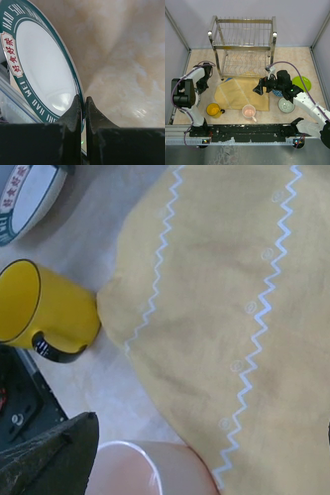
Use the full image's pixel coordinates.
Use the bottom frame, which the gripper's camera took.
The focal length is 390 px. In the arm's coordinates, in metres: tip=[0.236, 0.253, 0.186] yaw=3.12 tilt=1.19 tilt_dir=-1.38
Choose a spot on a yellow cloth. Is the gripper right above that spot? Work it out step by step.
Yellow cloth: pixel (302, 322)
Going straight down, the gripper lands at: (318, 444)
Offset right in the image ~ -0.004 m
Offset up in the image ~ 0.094 m
Image right, in the arm's axes = (cos(yaw), sin(yaw)) = (cos(3.12), sin(3.12)) = (-1.000, 0.022)
Image up, in the arm's axes = (-sin(yaw), cos(yaw)) = (-0.022, -1.000)
Move = offset right * image right + offset up * image up = -0.004 * (-1.000, 0.022) + 0.094 * (-0.022, -1.000) = (0.002, -0.094) m
Target = tip + move = (0.236, 0.253) + (0.002, -0.094) = (0.238, 0.159) m
Length of the move = sqrt(0.002**2 + (-0.094)**2) = 0.094 m
Lined up (within 0.02 m)? 0.094 >= 0.02, so no
